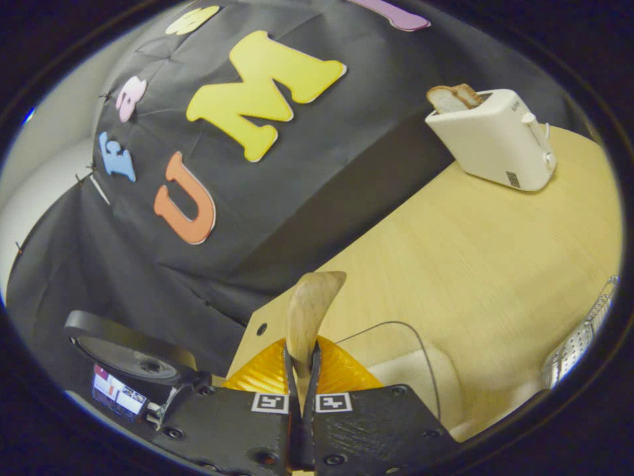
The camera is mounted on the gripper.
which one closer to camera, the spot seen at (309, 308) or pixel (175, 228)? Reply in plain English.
Closer: the spot seen at (309, 308)
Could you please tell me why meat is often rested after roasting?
To help it keep its juices.
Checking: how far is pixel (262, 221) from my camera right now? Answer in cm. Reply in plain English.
Pixel (262, 221) sits about 62.3 cm away.
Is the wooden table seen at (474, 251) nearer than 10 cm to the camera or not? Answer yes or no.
no
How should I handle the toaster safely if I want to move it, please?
Unplug it and let it cool first.
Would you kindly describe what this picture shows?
A gripper holds a curved wooden object near a table with a toaster containing bread, beside a dark cloth decorated with colourful letters.
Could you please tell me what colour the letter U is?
The letter U is orange.
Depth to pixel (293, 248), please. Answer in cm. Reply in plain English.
66.3 cm from the camera.
